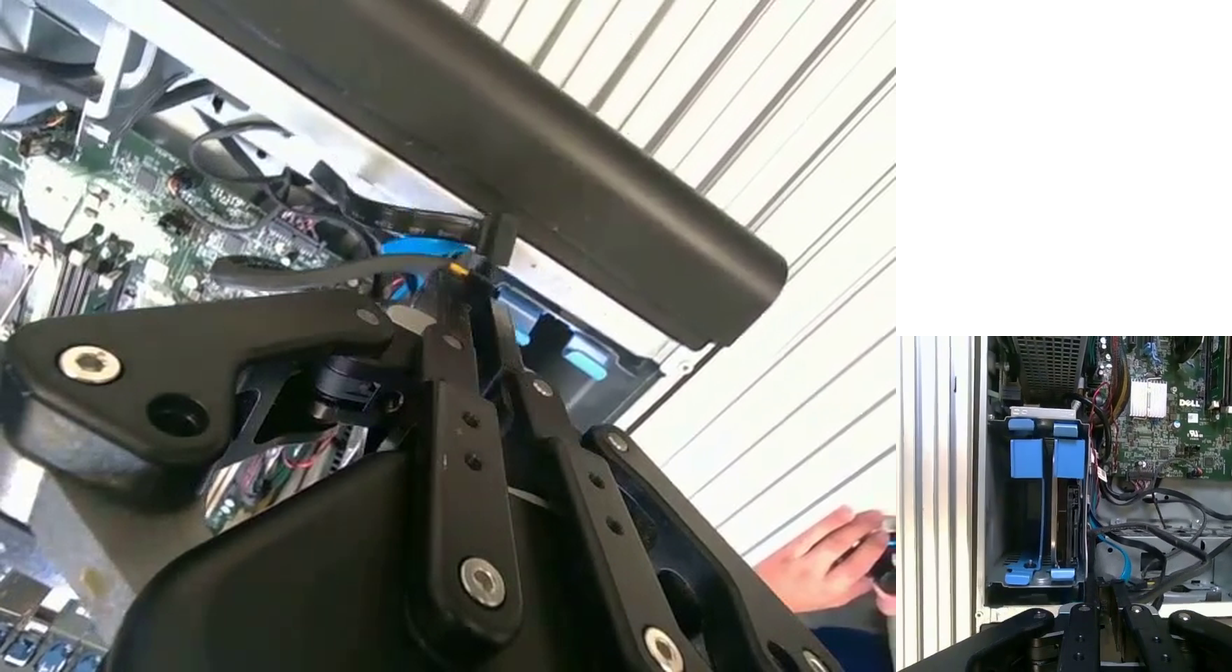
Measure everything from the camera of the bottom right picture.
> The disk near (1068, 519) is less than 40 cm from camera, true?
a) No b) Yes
b
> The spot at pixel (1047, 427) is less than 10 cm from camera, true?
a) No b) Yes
a
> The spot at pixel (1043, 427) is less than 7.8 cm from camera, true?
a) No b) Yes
a
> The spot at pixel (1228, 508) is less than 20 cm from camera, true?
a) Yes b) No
b
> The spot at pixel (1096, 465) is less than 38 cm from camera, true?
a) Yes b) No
a
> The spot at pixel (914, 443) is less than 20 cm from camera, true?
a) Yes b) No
b
